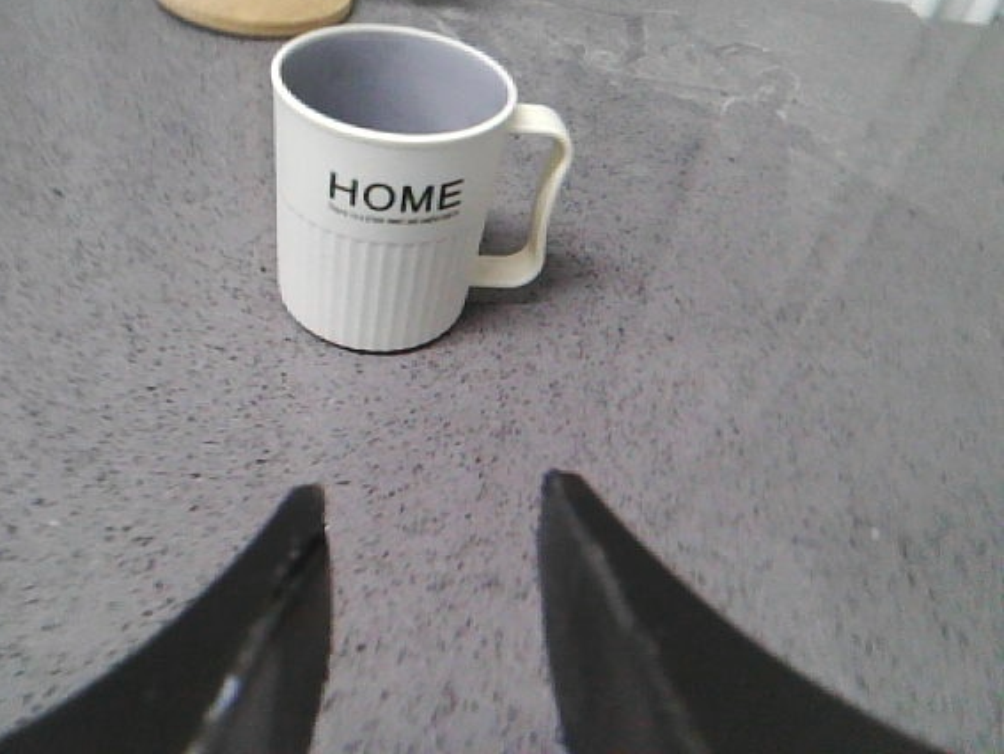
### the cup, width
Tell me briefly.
Around 4.1 in, I'd say.

